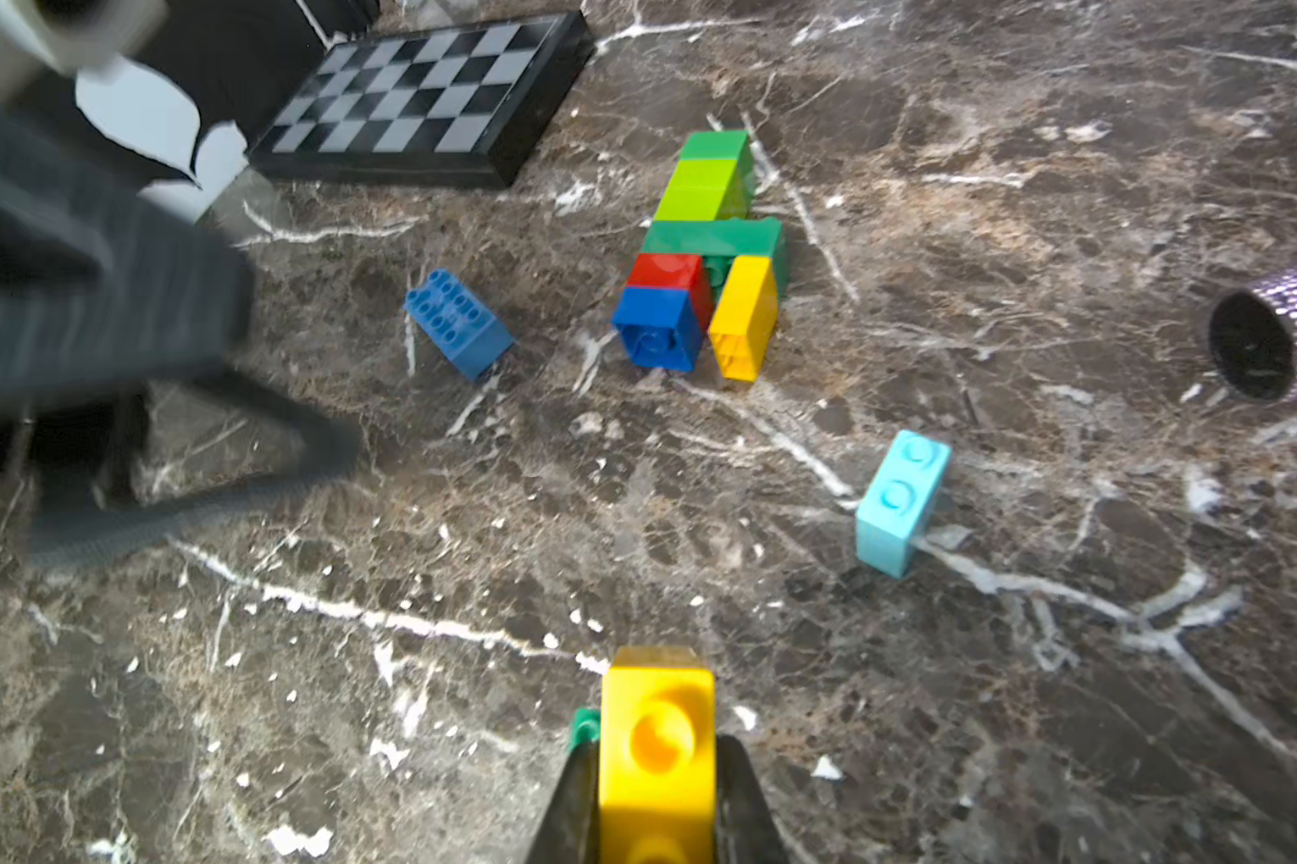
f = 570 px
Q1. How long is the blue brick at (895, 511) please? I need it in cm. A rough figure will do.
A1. About 4 cm, I think.

